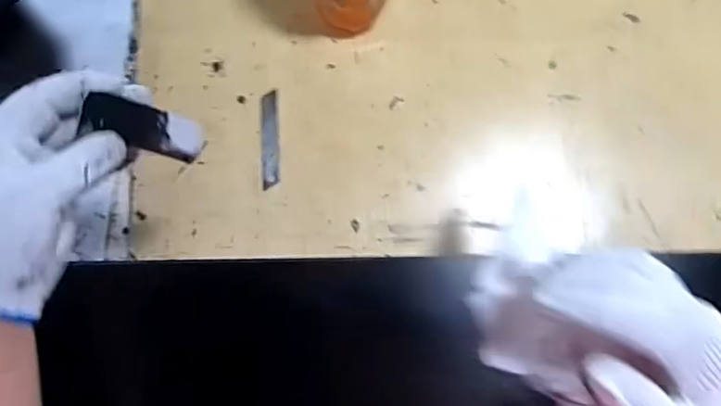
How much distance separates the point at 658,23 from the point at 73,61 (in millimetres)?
589

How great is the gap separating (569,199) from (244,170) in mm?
309

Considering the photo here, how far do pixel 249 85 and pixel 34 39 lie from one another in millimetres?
214

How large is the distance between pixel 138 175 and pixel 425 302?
31.2cm

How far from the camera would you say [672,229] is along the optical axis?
52.0 cm

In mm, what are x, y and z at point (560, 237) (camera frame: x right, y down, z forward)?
(186, 32, 526)

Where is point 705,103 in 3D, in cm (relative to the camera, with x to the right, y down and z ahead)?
(33.1, -9.5, 54.2)

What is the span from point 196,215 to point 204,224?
1.1 cm

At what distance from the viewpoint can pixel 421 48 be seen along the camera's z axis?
0.558 metres

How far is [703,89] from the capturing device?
1.787ft

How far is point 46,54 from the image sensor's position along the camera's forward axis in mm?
565

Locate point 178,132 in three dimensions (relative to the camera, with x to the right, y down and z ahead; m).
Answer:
(-0.109, -0.042, 0.339)

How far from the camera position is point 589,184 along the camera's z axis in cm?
52.9

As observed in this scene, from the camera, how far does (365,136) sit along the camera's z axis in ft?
1.783

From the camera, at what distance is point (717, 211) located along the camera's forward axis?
52.3cm

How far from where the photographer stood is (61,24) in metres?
0.590

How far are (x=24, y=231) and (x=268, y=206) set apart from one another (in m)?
0.259

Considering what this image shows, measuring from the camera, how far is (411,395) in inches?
22.68
